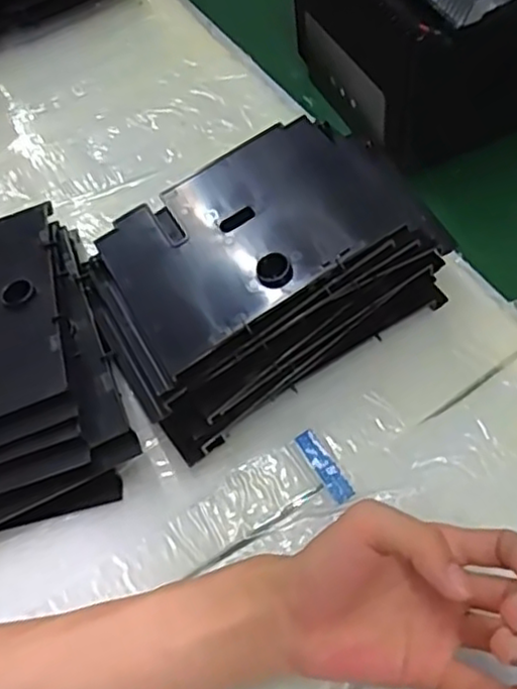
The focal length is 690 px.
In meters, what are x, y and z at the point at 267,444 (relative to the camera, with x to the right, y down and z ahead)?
(0.007, 0.061, 0.436)

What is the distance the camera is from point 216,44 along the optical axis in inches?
25.11

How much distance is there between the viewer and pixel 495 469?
403 millimetres

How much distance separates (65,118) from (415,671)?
52.2cm

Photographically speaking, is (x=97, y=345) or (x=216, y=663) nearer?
(x=216, y=663)

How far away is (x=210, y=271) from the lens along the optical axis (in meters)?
0.414

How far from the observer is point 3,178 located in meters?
0.591

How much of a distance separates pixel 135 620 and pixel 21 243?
256mm

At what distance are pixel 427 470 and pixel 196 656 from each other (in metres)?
0.162

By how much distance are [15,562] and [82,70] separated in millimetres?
441

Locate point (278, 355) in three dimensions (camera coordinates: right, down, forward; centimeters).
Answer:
(1.3, 0.6, 41.1)

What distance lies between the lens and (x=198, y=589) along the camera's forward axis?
1.173 feet

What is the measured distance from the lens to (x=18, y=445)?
406 mm

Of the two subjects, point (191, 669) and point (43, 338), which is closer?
point (191, 669)

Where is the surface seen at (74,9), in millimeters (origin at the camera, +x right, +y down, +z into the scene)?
(-187, -344, 694)

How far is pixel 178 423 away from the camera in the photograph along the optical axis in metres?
0.413

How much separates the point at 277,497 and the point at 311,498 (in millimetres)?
20

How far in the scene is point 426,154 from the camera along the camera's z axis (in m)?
0.524

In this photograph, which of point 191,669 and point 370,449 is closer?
point 191,669

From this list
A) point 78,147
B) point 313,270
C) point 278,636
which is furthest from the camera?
point 78,147

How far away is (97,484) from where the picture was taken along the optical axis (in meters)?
0.423

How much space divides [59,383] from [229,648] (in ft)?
0.551

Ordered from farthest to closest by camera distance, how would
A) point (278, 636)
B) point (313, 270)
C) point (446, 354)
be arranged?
point (446, 354) > point (313, 270) > point (278, 636)
